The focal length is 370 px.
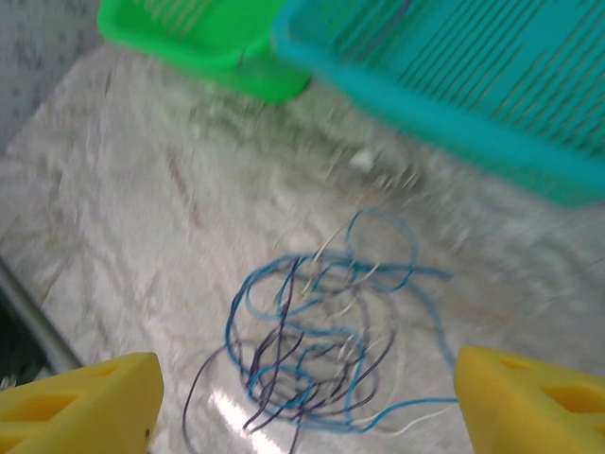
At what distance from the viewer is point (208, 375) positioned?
0.293 meters

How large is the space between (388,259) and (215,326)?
0.152 metres

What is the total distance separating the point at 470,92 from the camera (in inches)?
11.82

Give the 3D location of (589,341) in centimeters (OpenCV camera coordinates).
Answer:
(16.7, 6.7, 21.4)

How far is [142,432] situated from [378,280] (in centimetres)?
20.9

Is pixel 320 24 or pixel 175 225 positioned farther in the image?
pixel 175 225

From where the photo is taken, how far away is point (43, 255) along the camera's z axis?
0.424 metres

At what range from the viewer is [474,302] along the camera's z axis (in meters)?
0.244

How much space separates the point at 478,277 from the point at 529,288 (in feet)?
0.100

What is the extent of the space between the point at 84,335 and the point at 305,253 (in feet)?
0.778

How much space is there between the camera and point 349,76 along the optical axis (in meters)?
0.217

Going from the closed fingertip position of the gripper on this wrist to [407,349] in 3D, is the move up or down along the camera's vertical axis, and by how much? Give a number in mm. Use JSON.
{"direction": "down", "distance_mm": 47}

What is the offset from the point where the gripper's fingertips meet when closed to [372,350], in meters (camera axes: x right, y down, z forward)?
(0.047, 0.050, 0.162)

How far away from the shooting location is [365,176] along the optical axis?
1.015ft

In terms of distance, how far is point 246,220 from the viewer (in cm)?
33.7

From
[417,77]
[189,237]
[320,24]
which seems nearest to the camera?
[320,24]

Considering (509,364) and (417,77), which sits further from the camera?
(417,77)

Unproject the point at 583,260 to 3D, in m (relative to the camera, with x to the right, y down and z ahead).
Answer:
(0.176, 0.021, 0.230)

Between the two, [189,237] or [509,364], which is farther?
[189,237]

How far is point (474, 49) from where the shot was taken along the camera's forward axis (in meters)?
0.314

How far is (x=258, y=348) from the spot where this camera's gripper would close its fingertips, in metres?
0.204

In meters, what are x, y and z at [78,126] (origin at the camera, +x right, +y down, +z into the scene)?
(-0.308, -0.139, 0.501)

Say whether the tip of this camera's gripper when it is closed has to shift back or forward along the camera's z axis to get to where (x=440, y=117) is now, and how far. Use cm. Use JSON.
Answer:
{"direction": "forward", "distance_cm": 9.3}

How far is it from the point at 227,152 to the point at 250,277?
140 millimetres

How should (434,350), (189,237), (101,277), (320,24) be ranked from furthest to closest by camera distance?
(101,277) → (189,237) → (320,24) → (434,350)

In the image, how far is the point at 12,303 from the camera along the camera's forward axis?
16.16 inches

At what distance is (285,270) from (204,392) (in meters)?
0.115
